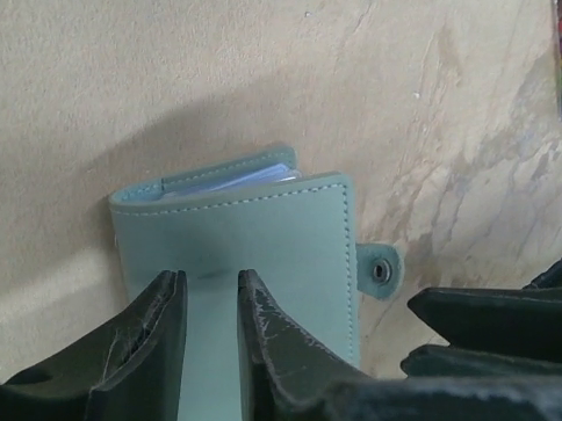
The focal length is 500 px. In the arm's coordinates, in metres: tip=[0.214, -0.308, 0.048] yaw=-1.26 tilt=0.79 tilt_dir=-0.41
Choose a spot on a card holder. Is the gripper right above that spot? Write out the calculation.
Card holder: pixel (275, 227)
Spot straight below the gripper: (199, 272)
Gap right in the picture ≈ 0.021 m
Gap up in the picture ≈ 0.014 m
Picture right, in the arm's axes = (cos(yaw), sin(yaw)) = (cos(-1.26), sin(-1.26)) = (0.306, -0.952)
Picture up, in the arm's axes = (-sin(yaw), cos(yaw)) = (0.952, 0.306)
Move = gap right × picture right + gap up × picture up = 0.021 × (0.306, -0.952) + 0.014 × (0.952, 0.306) = (0.020, -0.016) m
New position = tip + move = (0.214, -0.308) + (0.020, -0.016) = (0.234, -0.324) m
Length of the move = √(0.020² + (-0.016)²) = 0.026 m
Lined up (within 0.02 m)? 0.026 ≥ 0.02, so no
